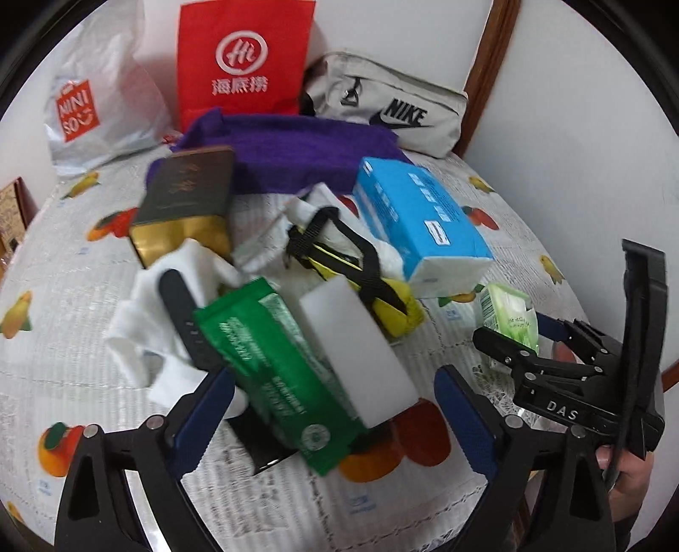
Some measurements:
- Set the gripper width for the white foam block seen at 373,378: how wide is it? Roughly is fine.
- 30 mm
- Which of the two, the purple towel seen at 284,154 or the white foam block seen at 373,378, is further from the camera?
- The purple towel
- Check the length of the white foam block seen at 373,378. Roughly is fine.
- 79 mm
